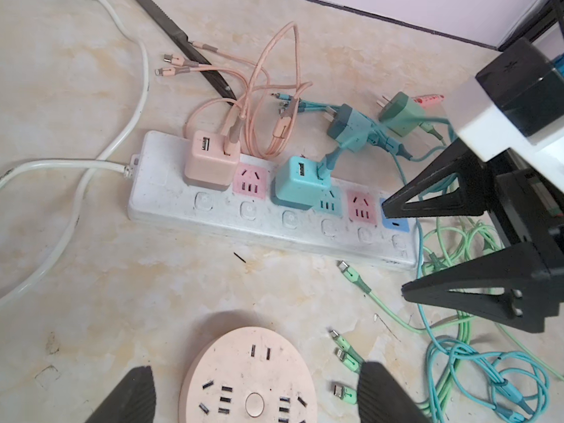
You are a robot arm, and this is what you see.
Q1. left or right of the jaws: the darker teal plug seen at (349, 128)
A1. Right

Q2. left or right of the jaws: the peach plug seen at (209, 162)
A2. Left

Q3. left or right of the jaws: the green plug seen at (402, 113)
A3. Right

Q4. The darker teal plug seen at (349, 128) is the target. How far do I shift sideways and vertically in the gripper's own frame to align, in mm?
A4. Right 118 millimeters, then down 33 millimeters

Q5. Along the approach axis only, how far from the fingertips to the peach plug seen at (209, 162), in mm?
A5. 189 millimeters

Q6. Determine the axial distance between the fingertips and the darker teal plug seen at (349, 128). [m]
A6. 0.342 meters

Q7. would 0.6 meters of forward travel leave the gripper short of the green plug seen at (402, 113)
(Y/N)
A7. N

